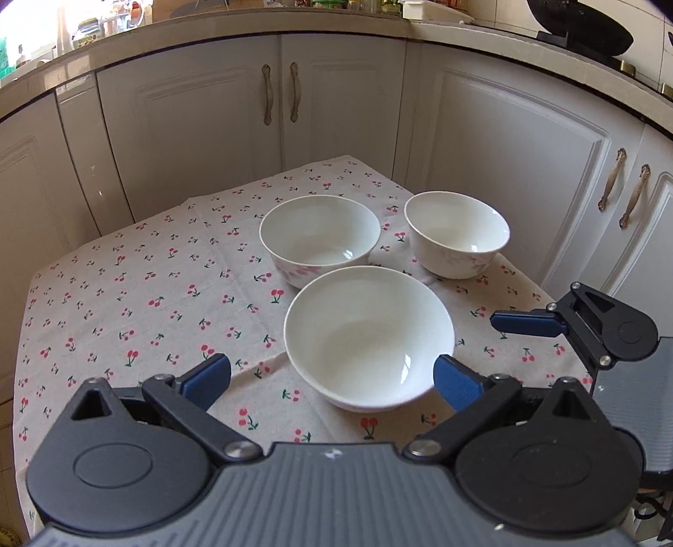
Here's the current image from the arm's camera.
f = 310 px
The camera sees the surface at 489,123 at a depth of 60cm.
The surface at 140,219 sits 59cm from the camera.
The camera is separated from the surface at 467,471 by 5cm.
The surface at 467,471 and the surface at 458,231 sit about 33cm from each other.
